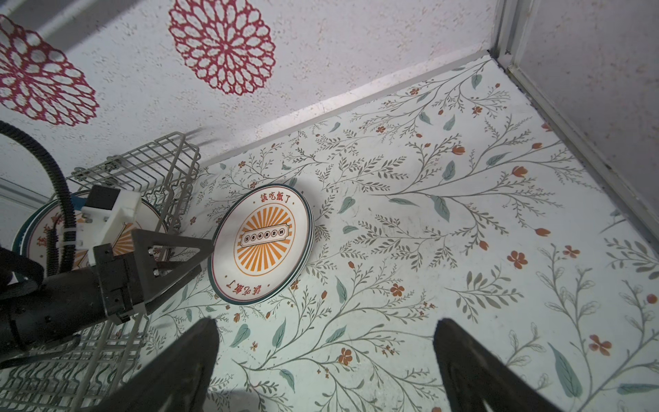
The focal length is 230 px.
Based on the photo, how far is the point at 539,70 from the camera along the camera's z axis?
0.370 meters

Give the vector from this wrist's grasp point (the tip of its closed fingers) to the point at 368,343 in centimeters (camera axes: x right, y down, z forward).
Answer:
(4.7, 9.9, 16.2)

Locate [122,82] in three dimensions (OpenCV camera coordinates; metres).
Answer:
(-0.392, -0.211, 0.440)

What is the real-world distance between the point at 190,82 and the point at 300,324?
0.461m

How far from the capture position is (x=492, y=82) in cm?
35.9

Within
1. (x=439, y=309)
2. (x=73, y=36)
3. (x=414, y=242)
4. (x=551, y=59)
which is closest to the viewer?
(x=439, y=309)

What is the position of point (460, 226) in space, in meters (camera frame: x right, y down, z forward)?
(0.161, 0.029, 0.279)

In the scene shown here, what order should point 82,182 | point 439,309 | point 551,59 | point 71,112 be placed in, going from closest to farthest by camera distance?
point 439,309
point 551,59
point 71,112
point 82,182

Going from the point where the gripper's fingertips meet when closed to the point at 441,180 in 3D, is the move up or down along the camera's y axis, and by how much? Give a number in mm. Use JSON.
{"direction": "up", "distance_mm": 76}

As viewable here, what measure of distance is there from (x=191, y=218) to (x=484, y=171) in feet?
1.721

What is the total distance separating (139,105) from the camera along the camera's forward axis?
0.479 metres

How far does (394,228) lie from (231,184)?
34.6cm

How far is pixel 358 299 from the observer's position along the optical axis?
0.282 meters

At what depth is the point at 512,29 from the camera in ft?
1.240

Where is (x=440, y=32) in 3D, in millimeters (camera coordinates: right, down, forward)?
(202, -279, 409)

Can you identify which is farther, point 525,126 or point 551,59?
point 551,59

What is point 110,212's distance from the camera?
0.352m

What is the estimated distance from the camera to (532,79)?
1.268ft

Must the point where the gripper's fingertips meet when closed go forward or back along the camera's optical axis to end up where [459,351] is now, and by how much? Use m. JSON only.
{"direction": "back", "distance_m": 0.017}

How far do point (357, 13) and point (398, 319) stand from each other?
1.418ft

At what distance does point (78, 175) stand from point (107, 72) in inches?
13.31

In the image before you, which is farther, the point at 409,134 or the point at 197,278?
the point at 197,278

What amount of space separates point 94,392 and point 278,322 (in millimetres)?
329

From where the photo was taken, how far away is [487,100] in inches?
13.68

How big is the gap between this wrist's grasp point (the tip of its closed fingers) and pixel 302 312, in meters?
0.227

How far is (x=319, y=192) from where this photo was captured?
0.387 metres
